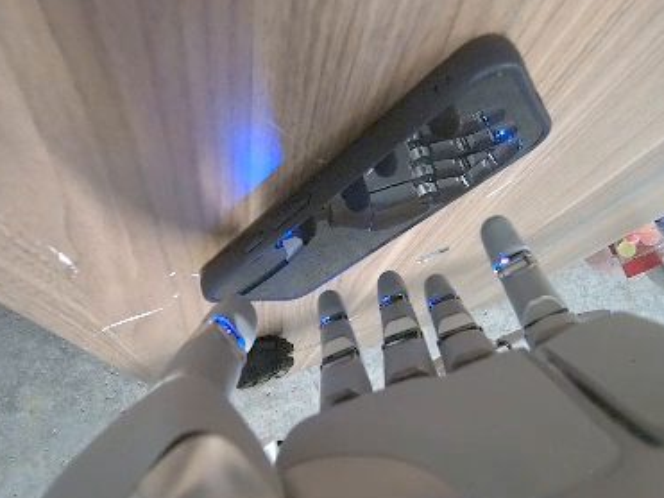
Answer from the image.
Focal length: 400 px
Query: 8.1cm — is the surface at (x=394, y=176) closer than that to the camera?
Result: No.
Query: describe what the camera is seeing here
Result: A light grey robot hand with blue lights on its fingers is reaching toward a dark phone on a wood-grain surface, with the phone's glossy screen reflecting the hand.
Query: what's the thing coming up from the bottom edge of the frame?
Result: It's a light grey robotic hand with blue lights on its fingers.
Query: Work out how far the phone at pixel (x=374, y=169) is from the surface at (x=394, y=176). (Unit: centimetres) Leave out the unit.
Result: 1.3
